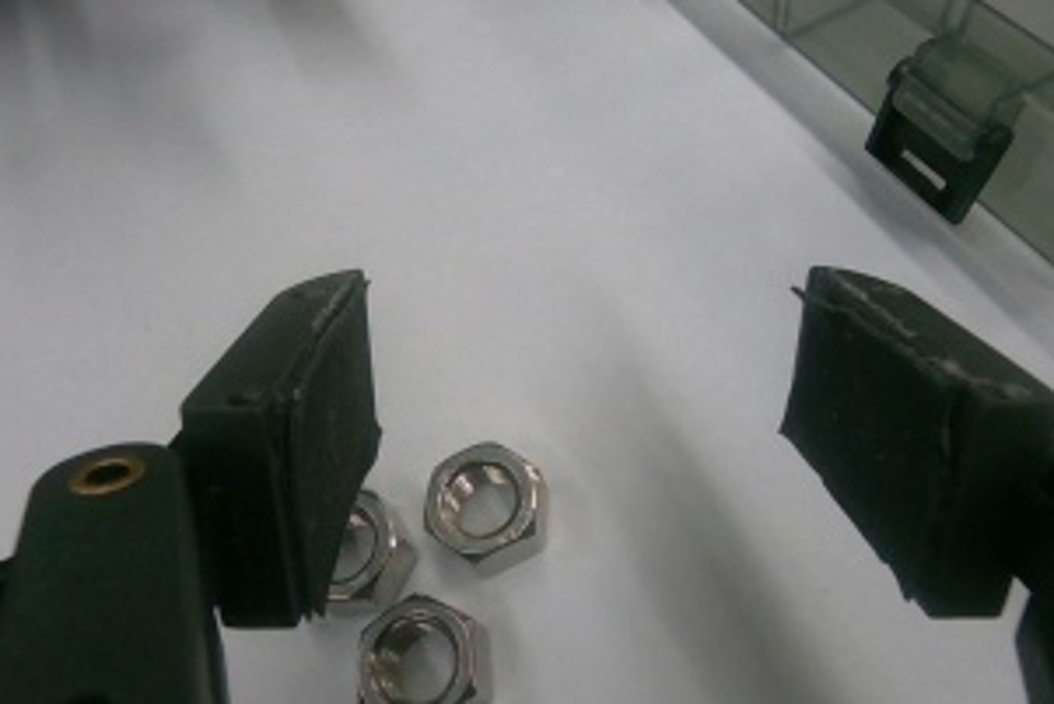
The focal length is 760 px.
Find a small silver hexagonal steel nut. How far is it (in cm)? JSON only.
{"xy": [414, 618], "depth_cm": 13.0}
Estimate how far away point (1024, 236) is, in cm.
15.5
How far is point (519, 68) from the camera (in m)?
0.21
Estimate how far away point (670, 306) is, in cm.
16.5
